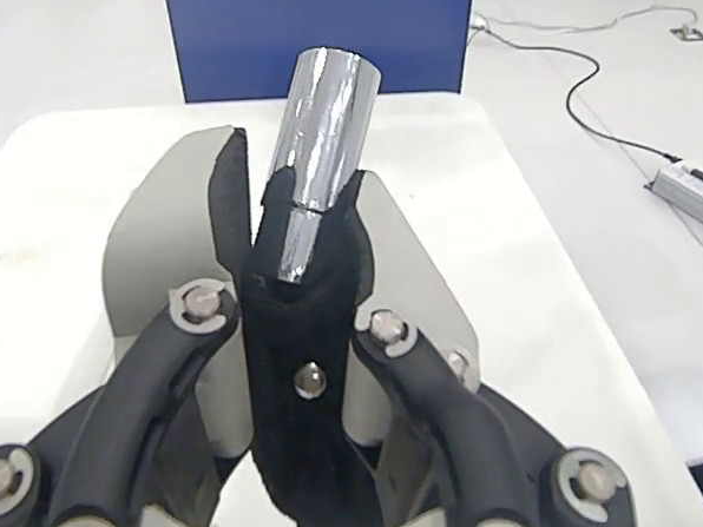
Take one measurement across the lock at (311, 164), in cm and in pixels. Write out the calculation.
Actual size: about 1.8 cm
Opposite edges: (273, 155), (351, 175)
Size in the image = sqrt((351 - 273)^2 + (175 - 155)^2) = 81 px
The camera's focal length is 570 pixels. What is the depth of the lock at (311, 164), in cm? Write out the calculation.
Distance = focal length * actual size / size in the image = 570 * 1.8 / 81 = 12.7 cm
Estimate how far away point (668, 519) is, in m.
0.31
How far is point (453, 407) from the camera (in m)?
0.08
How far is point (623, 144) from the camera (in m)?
1.70
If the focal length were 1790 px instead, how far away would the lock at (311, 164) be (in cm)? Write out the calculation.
Distance = focal length * actual size / size in the image = 1790 * 1.8 / 81 = 39.8 cm
